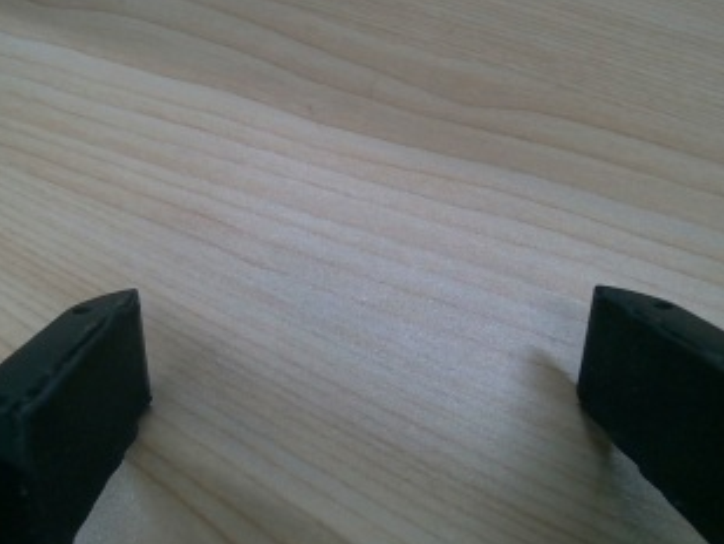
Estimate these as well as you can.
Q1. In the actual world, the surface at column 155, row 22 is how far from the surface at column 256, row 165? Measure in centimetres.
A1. About 6.5 cm.

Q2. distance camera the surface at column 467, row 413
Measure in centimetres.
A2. About 10.1 cm.

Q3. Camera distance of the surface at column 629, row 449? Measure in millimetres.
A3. About 83 mm.

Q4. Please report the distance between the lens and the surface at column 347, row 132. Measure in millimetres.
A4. About 133 mm.

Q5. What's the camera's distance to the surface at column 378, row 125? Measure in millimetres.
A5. About 135 mm.

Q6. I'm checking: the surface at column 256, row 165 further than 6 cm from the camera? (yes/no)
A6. Yes.

